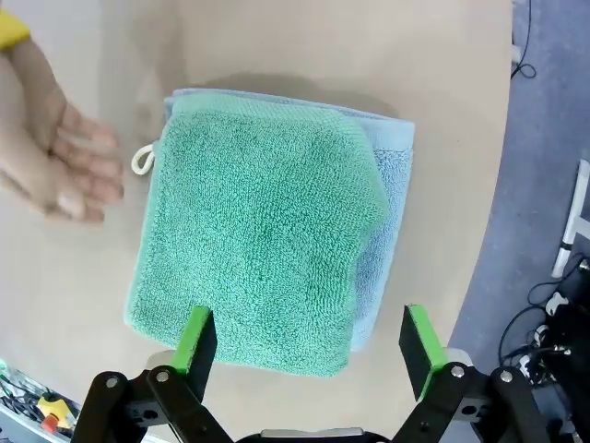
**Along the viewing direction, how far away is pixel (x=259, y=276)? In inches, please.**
7.1 in.

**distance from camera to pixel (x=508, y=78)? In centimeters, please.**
20.8 cm.

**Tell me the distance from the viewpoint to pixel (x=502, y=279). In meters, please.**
1.130 m.

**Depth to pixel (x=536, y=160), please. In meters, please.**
0.987 m.

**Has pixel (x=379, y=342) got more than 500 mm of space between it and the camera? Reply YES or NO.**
NO.

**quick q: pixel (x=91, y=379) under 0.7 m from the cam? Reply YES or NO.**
YES.

